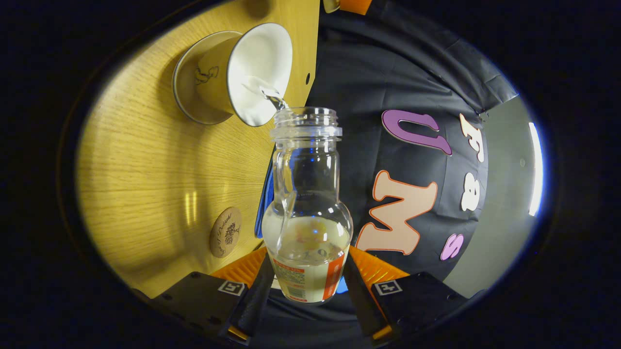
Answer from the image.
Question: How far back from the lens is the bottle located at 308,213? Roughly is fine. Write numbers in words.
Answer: three inches

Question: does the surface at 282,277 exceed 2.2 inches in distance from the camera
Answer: yes

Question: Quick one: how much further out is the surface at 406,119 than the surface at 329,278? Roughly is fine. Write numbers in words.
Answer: seventeen inches

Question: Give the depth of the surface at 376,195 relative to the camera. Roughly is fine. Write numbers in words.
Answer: twenty inches

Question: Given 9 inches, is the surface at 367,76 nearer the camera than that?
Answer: no

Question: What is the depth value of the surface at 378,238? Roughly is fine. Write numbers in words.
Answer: twenty inches

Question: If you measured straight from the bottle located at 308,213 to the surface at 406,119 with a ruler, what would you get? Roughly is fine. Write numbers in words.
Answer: twenty-six inches

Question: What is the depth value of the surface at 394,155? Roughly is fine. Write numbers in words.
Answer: twenty-one inches

